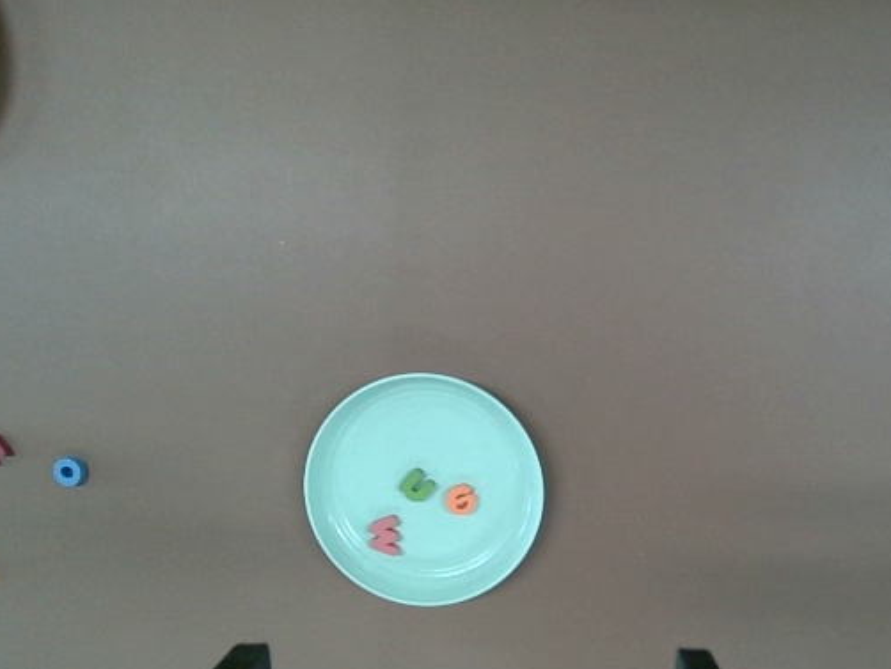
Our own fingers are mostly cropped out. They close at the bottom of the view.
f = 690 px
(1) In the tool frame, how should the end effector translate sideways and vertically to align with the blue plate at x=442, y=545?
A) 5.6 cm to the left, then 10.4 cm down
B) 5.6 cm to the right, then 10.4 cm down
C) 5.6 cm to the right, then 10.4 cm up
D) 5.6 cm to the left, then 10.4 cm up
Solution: A
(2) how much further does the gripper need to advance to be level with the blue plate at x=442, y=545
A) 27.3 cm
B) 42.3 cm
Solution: B
